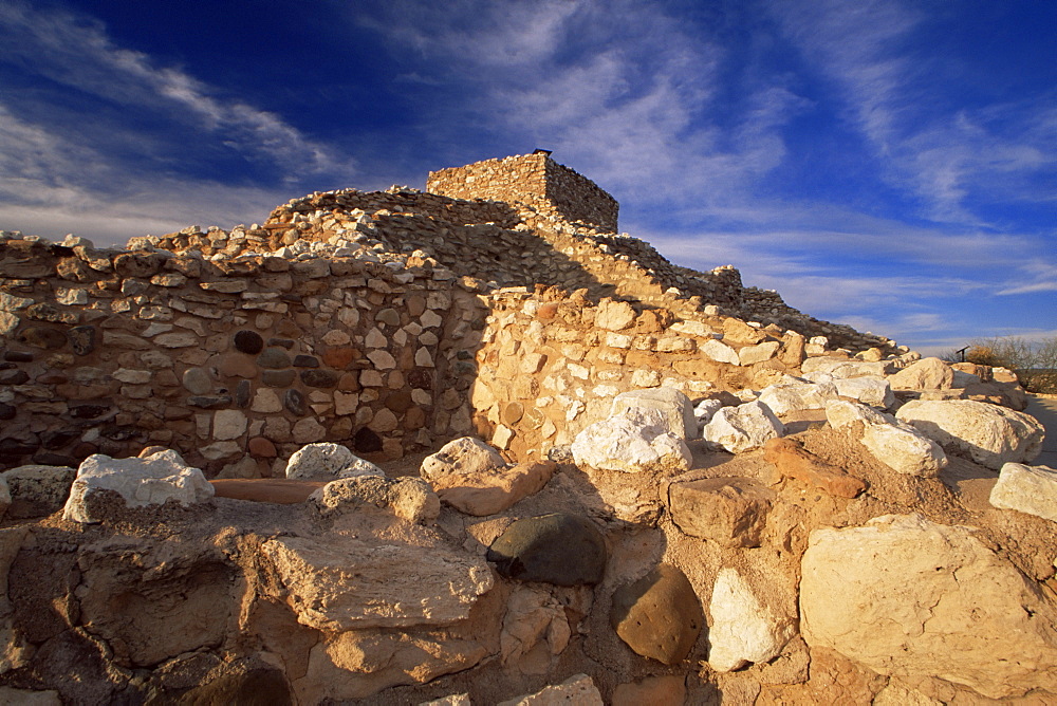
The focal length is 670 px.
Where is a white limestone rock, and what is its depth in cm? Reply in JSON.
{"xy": [135, 483], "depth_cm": 121.0}
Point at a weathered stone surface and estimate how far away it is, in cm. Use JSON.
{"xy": [375, 583], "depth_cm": 122.9}
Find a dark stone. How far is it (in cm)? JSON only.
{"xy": [551, 551], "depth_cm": 141.5}
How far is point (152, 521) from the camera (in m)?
1.189
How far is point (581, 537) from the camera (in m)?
1.463
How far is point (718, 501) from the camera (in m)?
1.455
